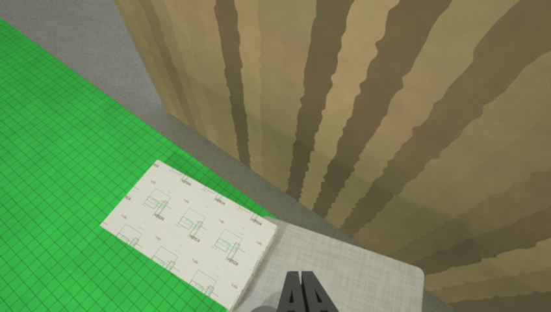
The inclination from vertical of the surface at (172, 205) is 90 degrees.
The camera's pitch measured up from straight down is 30 degrees.
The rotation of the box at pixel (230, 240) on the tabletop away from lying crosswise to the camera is 29 degrees.
